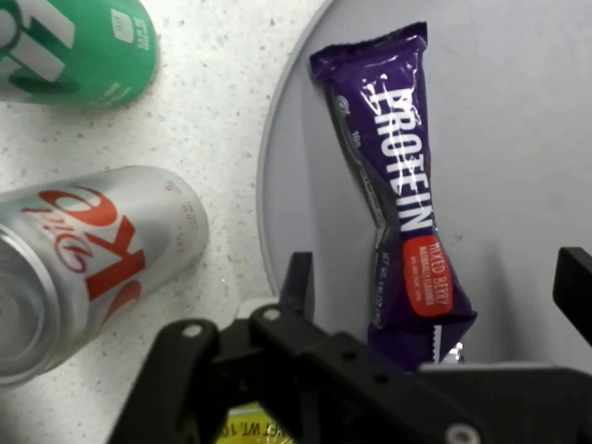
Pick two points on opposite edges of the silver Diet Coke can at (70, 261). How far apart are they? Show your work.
True size ≈ 5.5 cm
Endpoints: (54, 182), (87, 343)
Apparent size = √((87 - 54)² + (343 - 182)²) = 164 px
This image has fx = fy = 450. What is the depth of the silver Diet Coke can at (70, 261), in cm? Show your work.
Depth = focal length · true size / apparent size = 450 · 5.5 / 164 = 15.1 cm
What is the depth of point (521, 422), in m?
0.08
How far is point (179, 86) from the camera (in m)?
0.21
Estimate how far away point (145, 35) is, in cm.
19.2
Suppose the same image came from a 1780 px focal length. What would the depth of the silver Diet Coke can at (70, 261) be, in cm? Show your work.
Depth = focal length · true size / apparent size = 1780 · 5.5 / 164 = 59.7 cm
